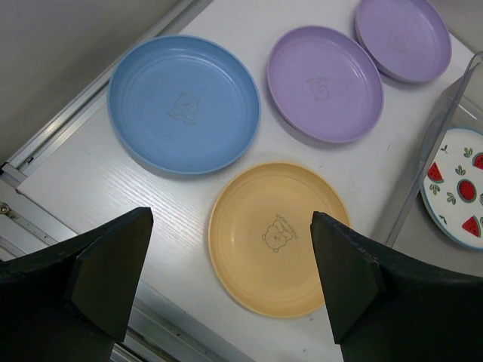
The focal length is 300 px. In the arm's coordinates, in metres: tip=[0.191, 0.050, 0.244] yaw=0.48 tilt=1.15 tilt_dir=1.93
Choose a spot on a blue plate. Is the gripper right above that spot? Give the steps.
Blue plate: at (183, 103)
Going straight down, the gripper lands at: (188, 241)
Error right in the picture ≈ -0.016 m
Error up in the picture ≈ 0.185 m
Picture right, in the arm's axes = (cos(yaw), sin(yaw)) = (cos(0.48), sin(0.48)) = (0.887, 0.462)
Picture up, in the arm's axes = (-sin(yaw), cos(yaw)) = (-0.462, 0.887)
Move = error right * picture right + error up * picture up = -0.016 * (0.887, 0.462) + 0.185 * (-0.462, 0.887) = (-0.100, 0.157) m
Goal = tip + move = (0.191, 0.050) + (-0.100, 0.157) = (0.091, 0.207) m
Distance to move = sqrt((-0.100)^2 + 0.157^2) = 0.186 m
Lined up (within 0.02 m)? 0.186 >= 0.02, so no
